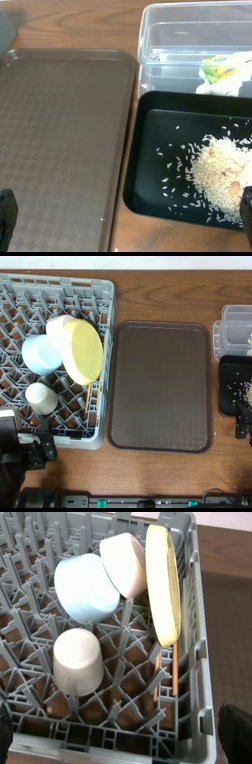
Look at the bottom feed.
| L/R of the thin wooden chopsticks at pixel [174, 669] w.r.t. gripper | right |
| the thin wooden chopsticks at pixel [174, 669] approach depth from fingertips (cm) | 24.3 |
